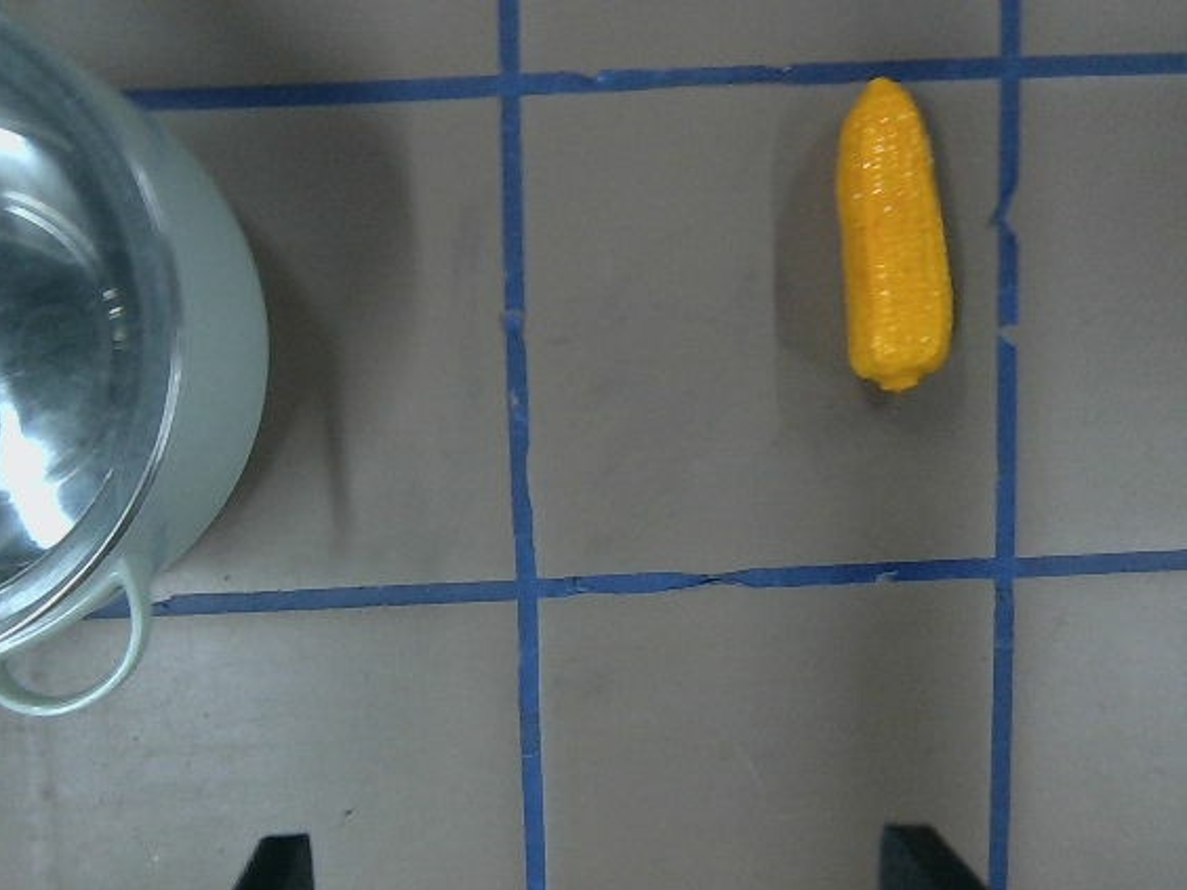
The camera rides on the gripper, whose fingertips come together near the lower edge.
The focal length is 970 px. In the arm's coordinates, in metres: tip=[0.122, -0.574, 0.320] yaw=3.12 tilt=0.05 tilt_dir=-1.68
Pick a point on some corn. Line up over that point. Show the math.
Corn: at (895, 257)
Going straight down, the gripper lands at: (542, 597)
Gap right in the image ≈ 0.157 m
Gap up in the image ≈ 0.154 m
Image right, in the arm's axes = (cos(yaw), sin(yaw)) = (cos(3.12), sin(3.12)) = (-1.000, 0.022)
Image up, in the arm's axes = (-sin(yaw), cos(yaw)) = (-0.022, -1.000)
Move = gap right × image right + gap up × image up = 0.157 × (-1.000, 0.022) + 0.154 × (-0.022, -1.000) = (-0.160, -0.151) m
New position = tip + move = (0.122, -0.574) + (-0.160, -0.151) = (-0.038, -0.725) m
Distance to move = √((-0.160)² + (-0.151)²) = 0.220 m
Lined up already (within 0.02 m)? 0.220 ≥ 0.02, so no
